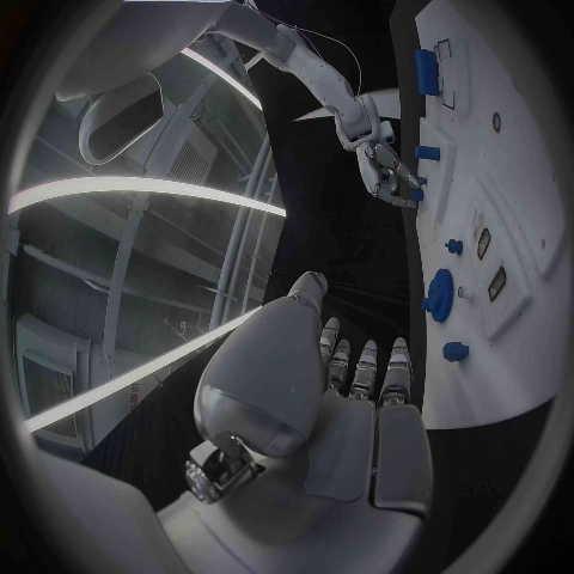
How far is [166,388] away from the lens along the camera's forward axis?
0.782 meters

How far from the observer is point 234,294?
238.5cm

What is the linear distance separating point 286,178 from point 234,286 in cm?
140.1

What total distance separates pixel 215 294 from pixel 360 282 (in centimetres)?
206.7

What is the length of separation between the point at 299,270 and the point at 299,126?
1.055 metres

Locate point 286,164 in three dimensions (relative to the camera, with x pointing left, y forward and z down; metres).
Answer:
(0.021, 1.409, -0.947)

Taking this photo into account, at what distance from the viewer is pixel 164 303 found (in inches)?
77.85

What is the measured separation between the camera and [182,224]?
2.049 metres

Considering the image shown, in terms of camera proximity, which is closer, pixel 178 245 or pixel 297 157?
pixel 297 157

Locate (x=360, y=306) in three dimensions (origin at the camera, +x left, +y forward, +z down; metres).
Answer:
(-0.475, 1.012, 0.106)

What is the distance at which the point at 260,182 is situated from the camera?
2.860 meters

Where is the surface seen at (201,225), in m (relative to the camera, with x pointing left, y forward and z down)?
(1.357, 2.262, -0.766)

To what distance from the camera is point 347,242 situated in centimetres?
121.3

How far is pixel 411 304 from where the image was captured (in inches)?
13.33

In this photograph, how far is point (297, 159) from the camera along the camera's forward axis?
1.337 meters

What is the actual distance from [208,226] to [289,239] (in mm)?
1562

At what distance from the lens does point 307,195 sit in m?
1.414

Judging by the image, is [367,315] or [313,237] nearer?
[367,315]

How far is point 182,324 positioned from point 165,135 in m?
2.306

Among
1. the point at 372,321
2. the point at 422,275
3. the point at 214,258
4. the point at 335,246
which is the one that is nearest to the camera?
the point at 422,275

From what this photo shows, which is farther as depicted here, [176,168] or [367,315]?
[176,168]

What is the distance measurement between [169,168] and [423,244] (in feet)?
9.115

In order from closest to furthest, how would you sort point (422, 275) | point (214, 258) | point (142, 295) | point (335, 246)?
point (422, 275)
point (335, 246)
point (142, 295)
point (214, 258)
